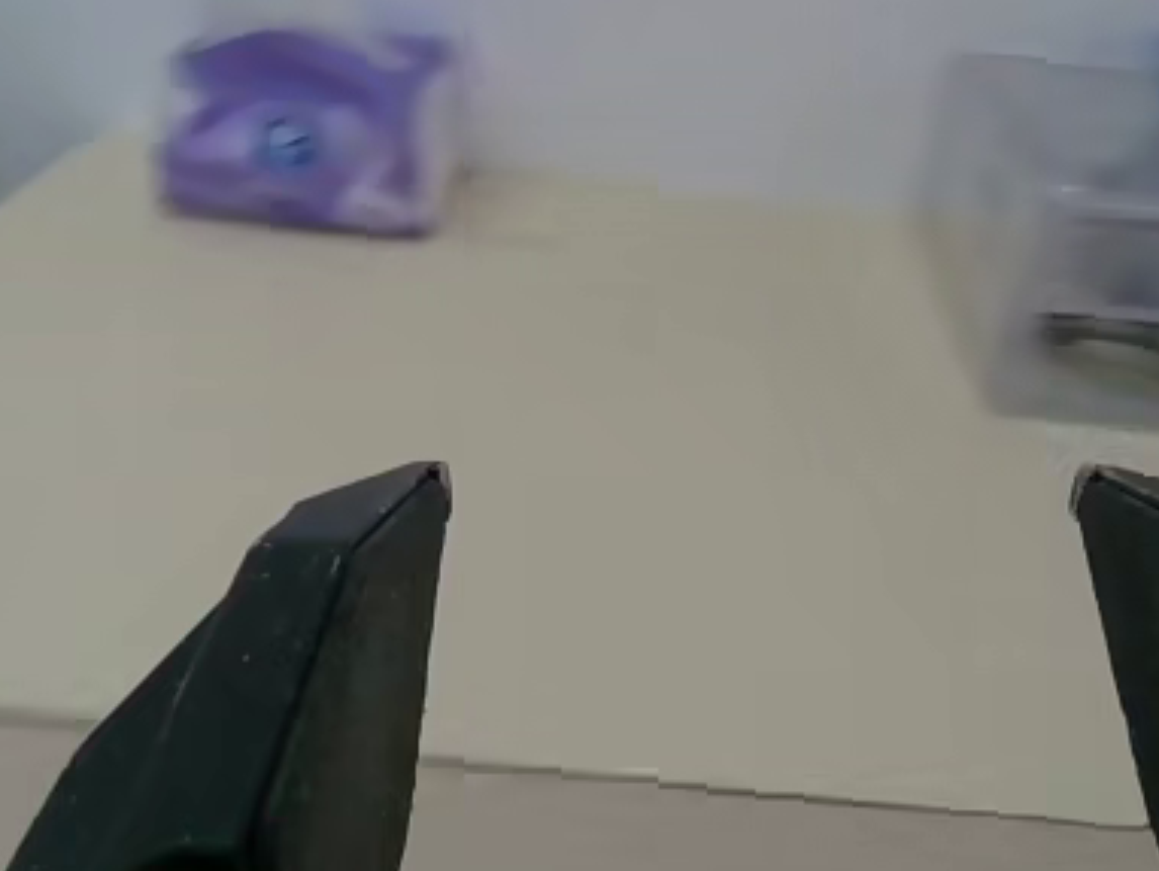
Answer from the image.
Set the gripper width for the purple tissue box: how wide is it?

about 93 mm

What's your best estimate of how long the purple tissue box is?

about 135 mm

